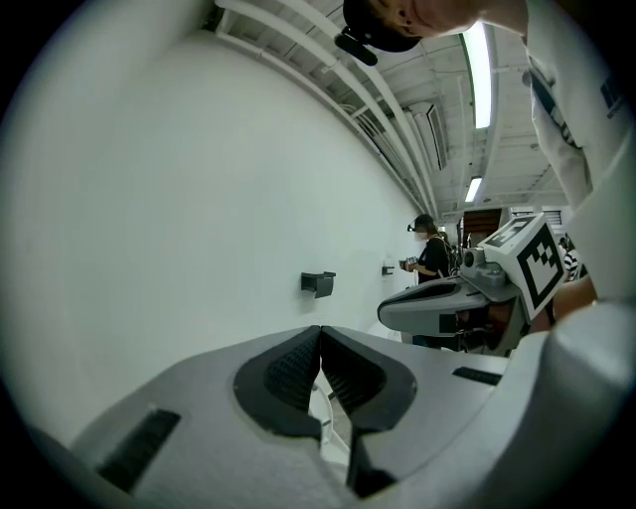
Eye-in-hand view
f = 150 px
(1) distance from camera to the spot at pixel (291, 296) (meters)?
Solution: ~0.757 meters
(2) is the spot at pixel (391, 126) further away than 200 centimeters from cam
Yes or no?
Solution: No
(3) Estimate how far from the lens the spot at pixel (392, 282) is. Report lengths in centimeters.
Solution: ~179.1 centimeters
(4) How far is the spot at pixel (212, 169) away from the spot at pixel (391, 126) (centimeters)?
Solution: ~166.5 centimeters
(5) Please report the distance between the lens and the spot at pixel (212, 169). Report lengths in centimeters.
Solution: ~50.0 centimeters
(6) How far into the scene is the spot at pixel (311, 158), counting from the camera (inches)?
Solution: ~34.9 inches
